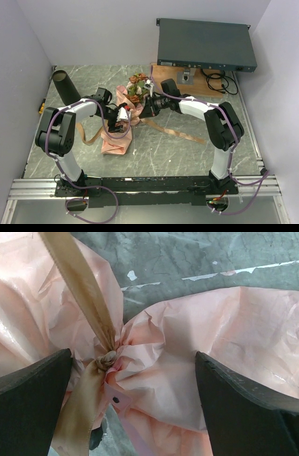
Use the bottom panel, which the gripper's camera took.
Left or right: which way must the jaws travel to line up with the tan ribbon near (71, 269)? left
